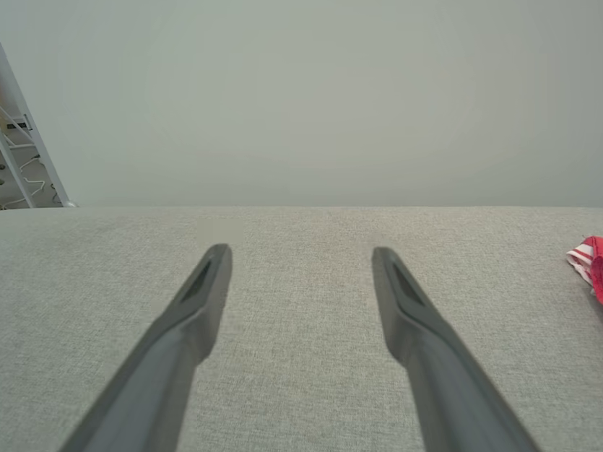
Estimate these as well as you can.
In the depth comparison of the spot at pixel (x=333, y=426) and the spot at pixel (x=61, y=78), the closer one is the spot at pixel (x=333, y=426).
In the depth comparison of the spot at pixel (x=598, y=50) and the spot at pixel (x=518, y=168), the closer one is the spot at pixel (x=598, y=50).
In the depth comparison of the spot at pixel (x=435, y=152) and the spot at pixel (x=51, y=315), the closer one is the spot at pixel (x=51, y=315).
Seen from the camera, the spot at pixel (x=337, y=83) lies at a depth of 22in.
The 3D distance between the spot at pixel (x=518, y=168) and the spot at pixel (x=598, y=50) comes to 7in.
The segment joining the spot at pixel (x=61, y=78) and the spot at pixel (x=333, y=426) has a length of 31in.
